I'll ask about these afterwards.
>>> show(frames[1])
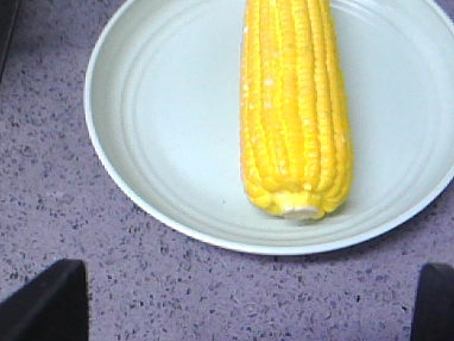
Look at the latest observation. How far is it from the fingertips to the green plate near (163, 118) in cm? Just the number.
19.8
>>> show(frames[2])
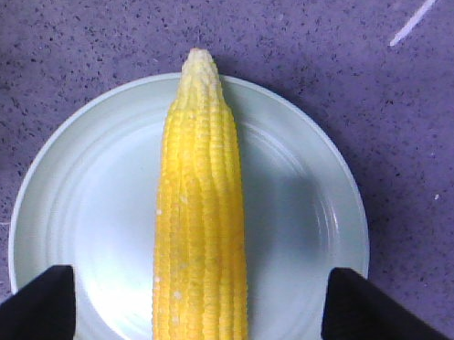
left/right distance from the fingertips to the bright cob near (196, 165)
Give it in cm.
left 0.3
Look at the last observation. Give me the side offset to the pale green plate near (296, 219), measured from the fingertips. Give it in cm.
right 5.5
